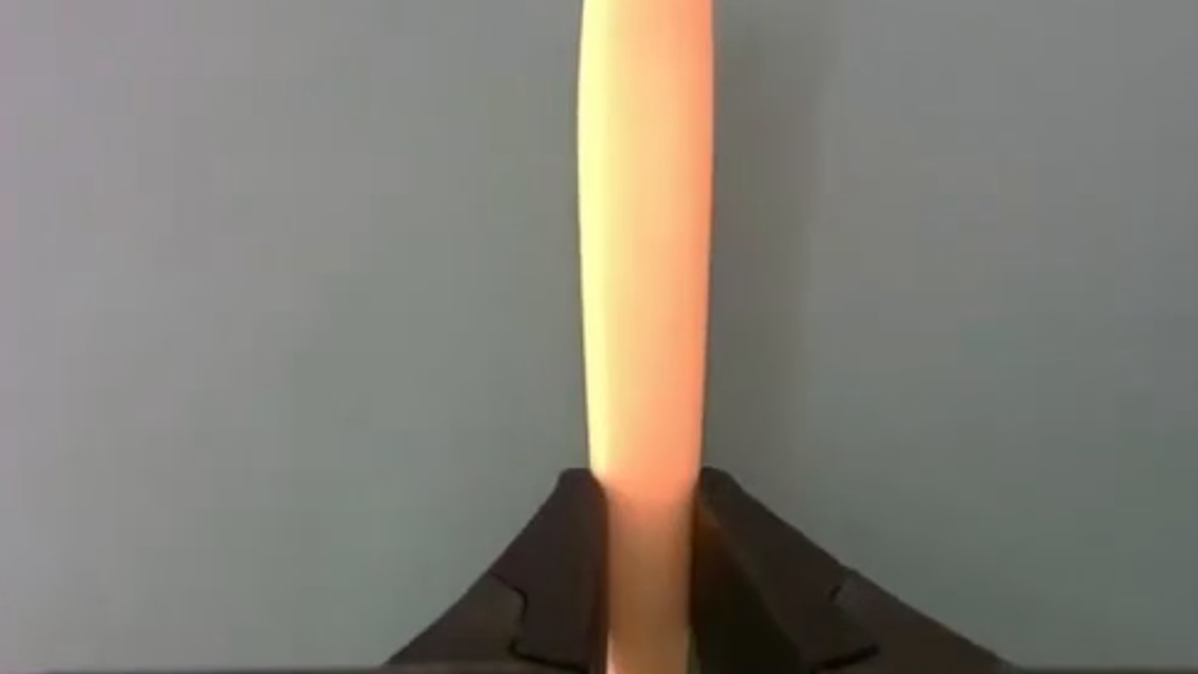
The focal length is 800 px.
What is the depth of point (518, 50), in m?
0.128
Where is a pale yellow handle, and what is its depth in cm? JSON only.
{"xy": [645, 82], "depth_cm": 9.4}
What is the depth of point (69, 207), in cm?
13.0
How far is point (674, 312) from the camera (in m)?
0.097
